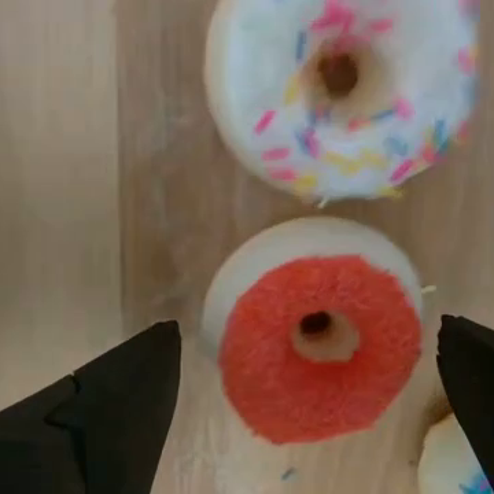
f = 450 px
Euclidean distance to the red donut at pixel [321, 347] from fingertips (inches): 0.5
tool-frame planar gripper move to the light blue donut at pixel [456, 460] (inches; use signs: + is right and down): +1.7, +1.5
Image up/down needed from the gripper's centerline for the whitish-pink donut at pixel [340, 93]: up
